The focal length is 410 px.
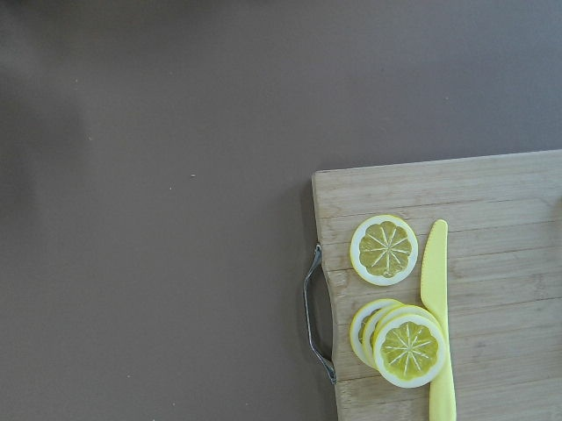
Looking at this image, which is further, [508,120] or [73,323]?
[508,120]

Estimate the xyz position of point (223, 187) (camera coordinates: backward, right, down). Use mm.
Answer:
(-362, -51, -23)

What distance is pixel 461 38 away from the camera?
0.392 meters

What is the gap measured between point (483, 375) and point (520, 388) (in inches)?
1.41

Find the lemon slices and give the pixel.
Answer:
[385,250]

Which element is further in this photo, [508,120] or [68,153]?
[508,120]

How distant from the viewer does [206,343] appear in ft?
1.145

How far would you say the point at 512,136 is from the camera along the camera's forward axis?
0.387 meters

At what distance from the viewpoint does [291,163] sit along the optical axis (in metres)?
0.369

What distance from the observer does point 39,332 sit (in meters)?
0.338

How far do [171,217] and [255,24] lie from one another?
19.3cm

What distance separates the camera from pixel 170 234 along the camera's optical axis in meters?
0.354

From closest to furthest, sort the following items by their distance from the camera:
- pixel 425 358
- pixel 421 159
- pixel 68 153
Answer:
pixel 425 358, pixel 68 153, pixel 421 159

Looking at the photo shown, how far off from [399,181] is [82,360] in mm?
309

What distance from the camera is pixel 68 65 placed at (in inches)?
14.19

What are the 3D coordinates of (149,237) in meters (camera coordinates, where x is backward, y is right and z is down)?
(-0.353, -0.114, 0.021)

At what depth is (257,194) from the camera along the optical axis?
0.364m
